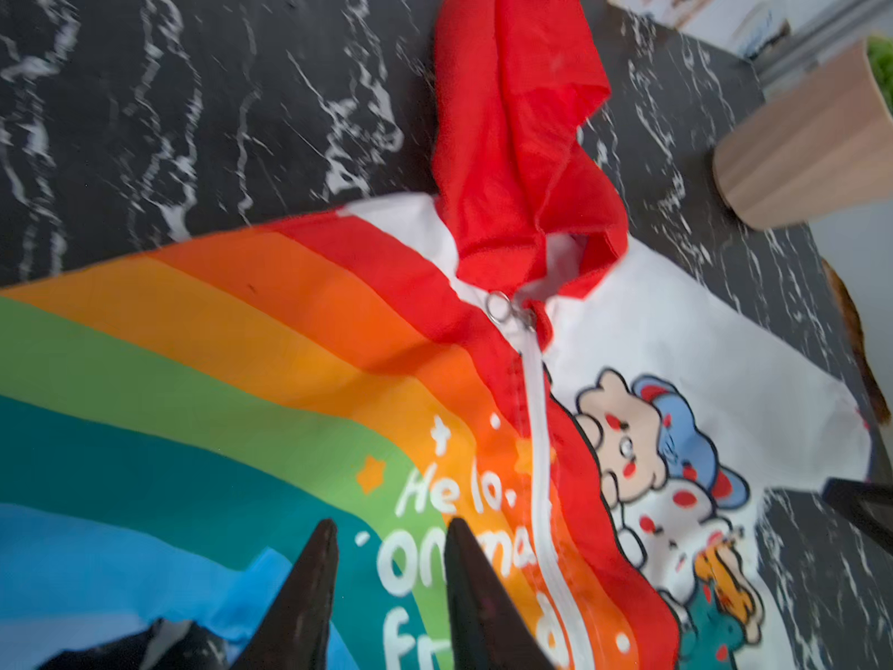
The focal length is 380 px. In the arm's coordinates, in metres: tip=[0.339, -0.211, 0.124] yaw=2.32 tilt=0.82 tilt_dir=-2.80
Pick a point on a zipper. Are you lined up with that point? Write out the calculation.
Zipper: at (515, 319)
Spot straight below the gripper: (325, 494)
Gap right in the image ≈ 0.124 m
Gap up in the image ≈ 0.094 m
Image right, in the arm's axes = (cos(yaw), sin(yaw)) = (cos(2.32), sin(2.32)) = (-0.681, 0.732)
Image up, in the arm's axes = (-sin(yaw), cos(yaw)) = (-0.732, -0.681)
Move = gap right × image right + gap up × image up = 0.124 × (-0.681, 0.732) + 0.094 × (-0.732, -0.681) = (-0.153, 0.027) m
Goal = tip + move = (0.339, -0.211) + (-0.153, 0.027) = (0.186, -0.184) m
Distance to move = √((-0.153)² + 0.027²) = 0.155 m
Lined up (within 0.02 m)? 0.155 ≥ 0.02, so no
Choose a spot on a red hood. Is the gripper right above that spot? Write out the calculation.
Red hood: at (519, 71)
Spot straight below the gripper: (325, 494)
Gap right in the image ≈ 0.122 m
Gap up in the image ≈ 0.256 m
Image right, in the arm's axes = (cos(yaw), sin(yaw)) = (cos(2.32), sin(2.32)) = (-0.681, 0.732)
Image up, in the arm's axes = (-sin(yaw), cos(yaw)) = (-0.732, -0.681)
Move = gap right × image right + gap up × image up = 0.122 × (-0.681, 0.732) + 0.256 × (-0.732, -0.681) = (-0.270, -0.085) m
Goal = tip + move = (0.339, -0.211) + (-0.270, -0.085) = (0.069, -0.296) m
Distance to move = √((-0.270)² + (-0.085)²) = 0.283 m
Lined up (within 0.02 m)? 0.283 ≥ 0.02, so no
